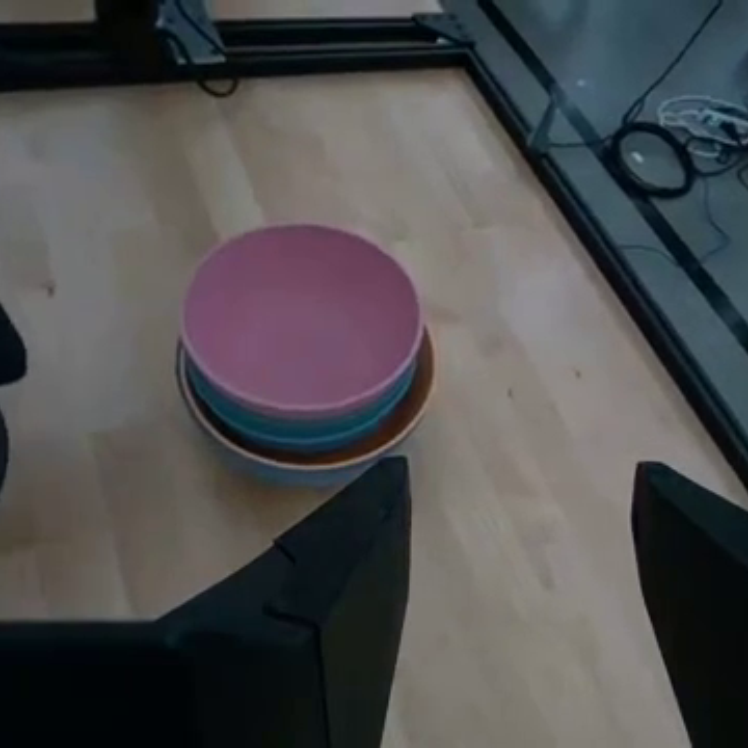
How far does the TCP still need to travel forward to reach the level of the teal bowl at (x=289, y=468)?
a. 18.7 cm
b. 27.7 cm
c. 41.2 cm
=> b
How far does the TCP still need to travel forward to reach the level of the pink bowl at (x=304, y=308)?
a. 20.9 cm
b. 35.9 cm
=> b
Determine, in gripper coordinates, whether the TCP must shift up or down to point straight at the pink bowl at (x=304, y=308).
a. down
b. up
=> a
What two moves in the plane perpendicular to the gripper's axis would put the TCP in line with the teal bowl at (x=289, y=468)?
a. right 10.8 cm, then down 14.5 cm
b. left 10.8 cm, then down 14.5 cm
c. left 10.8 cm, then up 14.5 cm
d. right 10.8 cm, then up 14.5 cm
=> b
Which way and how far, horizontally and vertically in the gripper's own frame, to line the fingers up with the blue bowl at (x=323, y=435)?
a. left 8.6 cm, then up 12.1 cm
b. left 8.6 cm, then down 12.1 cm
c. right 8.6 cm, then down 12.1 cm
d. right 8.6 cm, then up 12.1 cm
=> b
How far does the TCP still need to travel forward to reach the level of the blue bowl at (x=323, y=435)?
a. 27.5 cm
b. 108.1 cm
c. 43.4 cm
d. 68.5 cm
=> a
